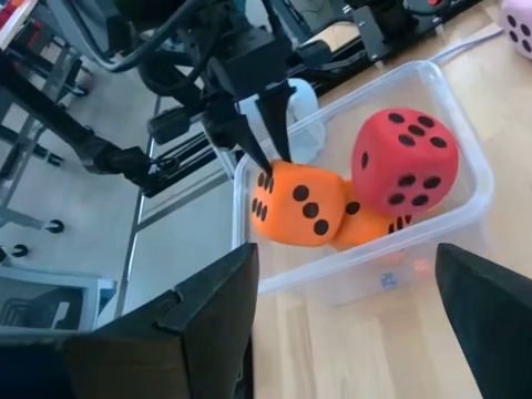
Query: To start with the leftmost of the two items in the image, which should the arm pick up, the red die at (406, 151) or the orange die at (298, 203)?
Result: the orange die
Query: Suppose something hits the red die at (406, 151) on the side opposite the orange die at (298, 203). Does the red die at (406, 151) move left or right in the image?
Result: left
